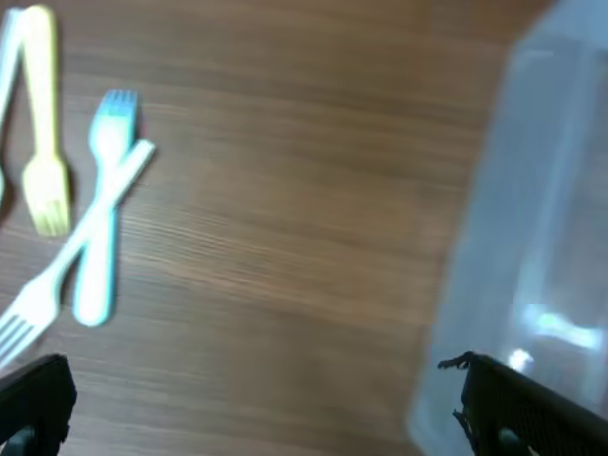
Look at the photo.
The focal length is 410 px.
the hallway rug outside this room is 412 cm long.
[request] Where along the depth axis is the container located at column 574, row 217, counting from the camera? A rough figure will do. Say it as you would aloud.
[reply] thirty centimetres
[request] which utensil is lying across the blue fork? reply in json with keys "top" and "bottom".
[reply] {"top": "white fork", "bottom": "blue fork"}
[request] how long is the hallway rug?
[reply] the hallway rug is 412 cm long.
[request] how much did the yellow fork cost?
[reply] can't tell from the photo
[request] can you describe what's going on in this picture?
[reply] a few pastel plastic forks are lying on a brown wood-grain surface at the left, with a clear plastic bin over on the right. black gripper fingers poke in at the bottom corners, and they aren't holding anything. the picture is a bit blurry.
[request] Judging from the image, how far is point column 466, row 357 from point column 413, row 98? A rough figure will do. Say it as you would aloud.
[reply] eighteen centimetres
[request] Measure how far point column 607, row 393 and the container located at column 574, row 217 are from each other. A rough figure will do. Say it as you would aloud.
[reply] twelve centimetres
